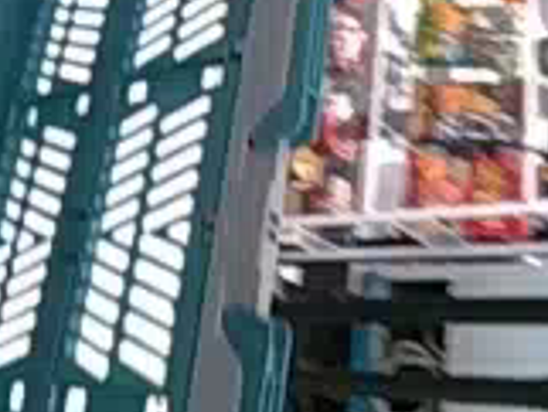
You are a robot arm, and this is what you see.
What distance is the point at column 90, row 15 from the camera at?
The point at column 90, row 15 sits about 46.8 cm away.
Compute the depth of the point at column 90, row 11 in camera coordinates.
46.9 cm or so.
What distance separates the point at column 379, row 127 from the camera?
Its depth is about 143.3 cm.
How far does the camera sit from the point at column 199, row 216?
35.3 cm from the camera.
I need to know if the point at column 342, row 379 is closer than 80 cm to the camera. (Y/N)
N
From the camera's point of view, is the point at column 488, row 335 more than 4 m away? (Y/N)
N
